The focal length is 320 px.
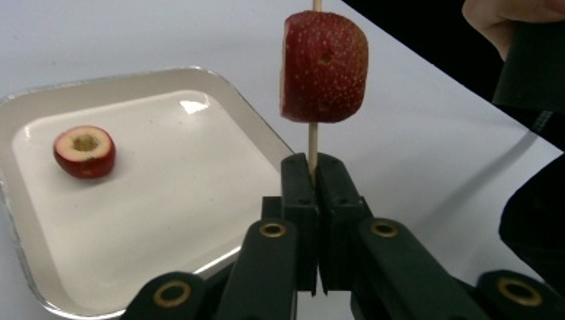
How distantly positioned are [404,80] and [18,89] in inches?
14.86

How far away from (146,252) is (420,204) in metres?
0.195

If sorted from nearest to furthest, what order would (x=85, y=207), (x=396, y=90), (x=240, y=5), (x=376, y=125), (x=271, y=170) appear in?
(x=85, y=207) < (x=271, y=170) < (x=376, y=125) < (x=396, y=90) < (x=240, y=5)

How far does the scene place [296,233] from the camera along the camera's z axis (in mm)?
70

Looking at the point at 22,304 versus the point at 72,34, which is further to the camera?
the point at 72,34

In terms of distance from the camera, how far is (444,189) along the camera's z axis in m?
0.265

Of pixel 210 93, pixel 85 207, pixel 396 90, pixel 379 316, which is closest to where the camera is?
pixel 379 316

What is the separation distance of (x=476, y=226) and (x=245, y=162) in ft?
0.606

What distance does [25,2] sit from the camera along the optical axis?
0.271m

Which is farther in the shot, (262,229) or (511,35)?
(511,35)

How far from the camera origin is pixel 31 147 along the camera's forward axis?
0.176m

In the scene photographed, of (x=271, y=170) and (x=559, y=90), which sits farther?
(x=271, y=170)

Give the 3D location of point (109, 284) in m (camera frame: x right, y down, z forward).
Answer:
(-0.079, 0.057, 0.142)

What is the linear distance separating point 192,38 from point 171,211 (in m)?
0.205

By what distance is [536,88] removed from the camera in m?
0.113

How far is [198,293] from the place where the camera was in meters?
0.056

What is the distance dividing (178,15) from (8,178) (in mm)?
247

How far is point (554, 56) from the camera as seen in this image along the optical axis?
0.109 m

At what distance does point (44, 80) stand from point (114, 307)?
6.80 inches

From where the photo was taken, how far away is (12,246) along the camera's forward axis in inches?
5.61

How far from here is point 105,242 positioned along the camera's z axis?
0.154 meters

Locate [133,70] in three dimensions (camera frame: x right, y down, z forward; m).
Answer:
(-0.121, -0.073, 0.251)

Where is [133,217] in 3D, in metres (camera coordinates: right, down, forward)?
(-0.080, 0.031, 0.166)
